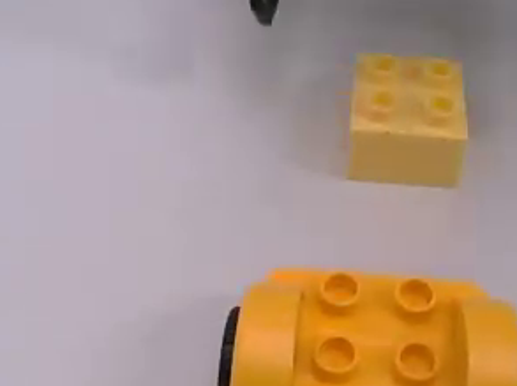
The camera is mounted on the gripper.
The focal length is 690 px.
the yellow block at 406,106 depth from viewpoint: 7.6 inches
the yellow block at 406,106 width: 1.3 inches
